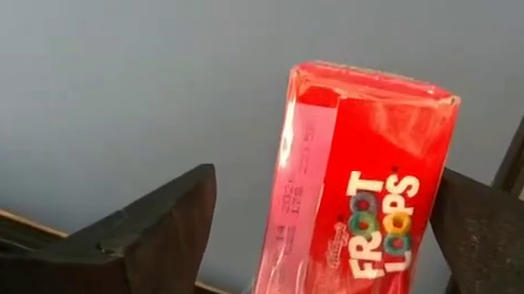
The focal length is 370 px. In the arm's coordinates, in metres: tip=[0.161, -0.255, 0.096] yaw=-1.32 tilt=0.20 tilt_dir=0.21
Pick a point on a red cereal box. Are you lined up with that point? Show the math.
Red cereal box: pixel (367, 130)
Where the gripper would land: (320, 179)
Error right in the picture ≈ 0.009 m
Error up in the picture ≈ 0.019 m
Picture right, in the arm's axes = (cos(yaw), sin(yaw)) = (cos(-1.32), sin(-1.32)) = (0.248, -0.969)
Picture up, in the arm's axes = (-sin(yaw), cos(yaw)) = (0.969, 0.248)
Move = error right * picture right + error up * picture up = 0.009 * (0.248, -0.969) + 0.019 * (0.969, 0.248) = (0.021, -0.004) m
Goal = tip + move = (0.161, -0.255) + (0.021, -0.004) = (0.182, -0.259) m
Length of the move = sqrt(0.021^2 + (-0.004)^2) = 0.021 m
Lined up (within 0.02 m)? 0.021 >= 0.02, so no
